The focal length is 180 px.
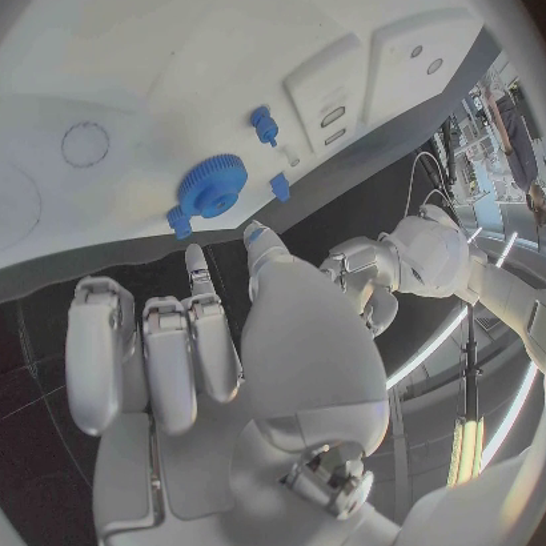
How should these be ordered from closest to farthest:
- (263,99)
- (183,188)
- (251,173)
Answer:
1. (263,99)
2. (183,188)
3. (251,173)

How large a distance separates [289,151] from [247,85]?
0.09 meters

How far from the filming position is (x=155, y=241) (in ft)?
0.61

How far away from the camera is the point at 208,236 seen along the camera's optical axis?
29.4 centimetres

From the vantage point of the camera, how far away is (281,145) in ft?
0.51

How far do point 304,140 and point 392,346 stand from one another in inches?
52.36

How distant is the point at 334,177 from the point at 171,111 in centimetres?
36.9

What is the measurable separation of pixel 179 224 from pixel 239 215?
5.51 inches

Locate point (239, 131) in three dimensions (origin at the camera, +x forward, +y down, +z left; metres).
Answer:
(0.110, -0.079, 0.021)

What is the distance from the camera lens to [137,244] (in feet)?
0.53

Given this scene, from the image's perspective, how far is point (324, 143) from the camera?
17.2cm

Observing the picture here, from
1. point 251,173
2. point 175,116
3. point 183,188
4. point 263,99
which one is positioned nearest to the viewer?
point 175,116

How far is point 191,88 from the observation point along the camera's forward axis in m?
0.06

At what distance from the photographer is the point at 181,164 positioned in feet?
0.35

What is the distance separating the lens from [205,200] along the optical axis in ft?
0.43

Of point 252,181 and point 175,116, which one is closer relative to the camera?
point 175,116

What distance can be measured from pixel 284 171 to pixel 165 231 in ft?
0.50

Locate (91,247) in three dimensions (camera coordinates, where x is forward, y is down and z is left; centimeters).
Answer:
(10.5, -2.0, 15.6)

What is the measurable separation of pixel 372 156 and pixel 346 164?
0.297 ft

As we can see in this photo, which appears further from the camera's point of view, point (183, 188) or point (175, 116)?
point (183, 188)

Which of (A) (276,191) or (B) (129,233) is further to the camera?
(A) (276,191)

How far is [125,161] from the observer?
71 millimetres

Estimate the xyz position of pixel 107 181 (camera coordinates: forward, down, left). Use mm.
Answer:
(71, -44, 95)
